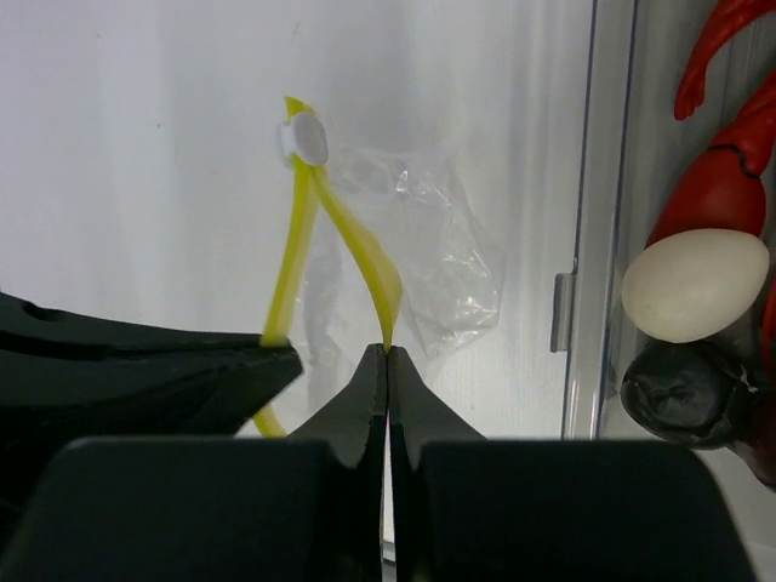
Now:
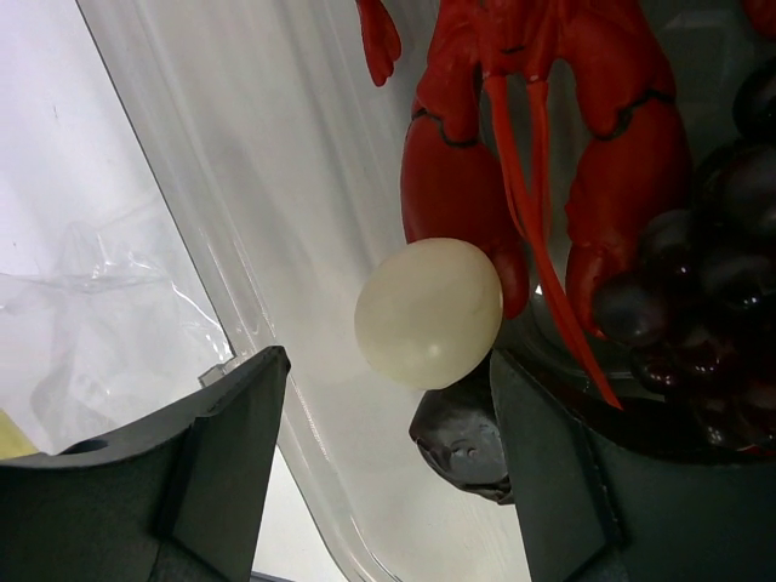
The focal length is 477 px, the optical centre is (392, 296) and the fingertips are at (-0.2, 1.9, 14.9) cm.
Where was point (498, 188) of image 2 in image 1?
[761, 213]
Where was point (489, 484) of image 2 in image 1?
[688, 428]
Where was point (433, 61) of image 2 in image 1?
[747, 115]
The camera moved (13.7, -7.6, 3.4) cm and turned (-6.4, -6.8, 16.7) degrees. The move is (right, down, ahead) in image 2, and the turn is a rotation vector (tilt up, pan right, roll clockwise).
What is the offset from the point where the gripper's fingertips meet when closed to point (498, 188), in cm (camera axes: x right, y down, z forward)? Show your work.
In image 1: (761, 213)
Lens distortion: small
Corrected for the turn = (761, 213) rotated by (6.4, 6.8, -16.7) degrees = (823, 17)
Shift in x = 823 - 498 = 325 px
Pixels from centre = 823 - 392 = 431 px
Depth = (focal length * move right - pixels from centre * move ahead) / shift = (477 * 13.7 - 431 * 3.4) / 325 = (6534.9 - 1465.4) / 325 = 5069.5 / 325 = 15.6 cm
Right of the camera = (x - centre x) * depth / focal length = (498 - 392) * 15.6 / 477 = 3.5 cm
Down from the camera = (y - centre y) * depth / focal length = (188 - 296) * 15.6 / 477 = -3.5 cm
From the fingertips = (right, down, depth) - fingertips = (3.5, -3.5, 15.6) - (-0.2, 1.9, 14.9) = (3.7, -5.4, 0.7) cm
Is that point where the fingertips would close? no
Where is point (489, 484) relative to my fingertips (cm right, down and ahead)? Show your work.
In image 1: (688, 428)
Lens distortion: small
Corrected for the turn = (688, 428) rotated by (6.4, 6.8, -16.7) degrees = (788, 277)
Shift in x = 788 - 489 = 299 px
Pixels from centre = 788 - 392 = 396 px
Depth = (focal length * move right - pixels from centre * move ahead) / shift = (477 * 13.7 - 396 * 3.4) / 299 = (6534.9 - 1346.4) / 299 = 5188.5 / 299 = 17.4 cm
Right of the camera = (x - centre x) * depth / focal length = (489 - 392) * 17.4 / 477 = 3.5 cm
Down from the camera = (y - centre y) * depth / focal length = (484 - 296) * 17.4 / 477 = 6.9 cm
From the fingertips = (right, down, depth) - fingertips = (3.5, 6.9, 17.4) - (-0.2, 1.9, 14.9) = (3.7, 5.0, 2.5) cm
Is that point where the fingertips would close? no
